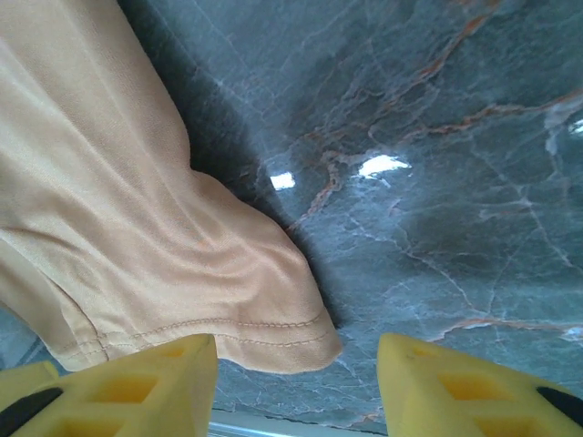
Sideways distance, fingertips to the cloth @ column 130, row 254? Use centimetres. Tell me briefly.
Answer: Roughly 6.1 cm to the left.
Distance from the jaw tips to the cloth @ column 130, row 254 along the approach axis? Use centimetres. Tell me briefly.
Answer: 4.3 cm ahead.
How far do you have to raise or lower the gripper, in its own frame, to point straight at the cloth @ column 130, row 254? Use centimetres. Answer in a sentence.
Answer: I'd say 0.2 cm up.
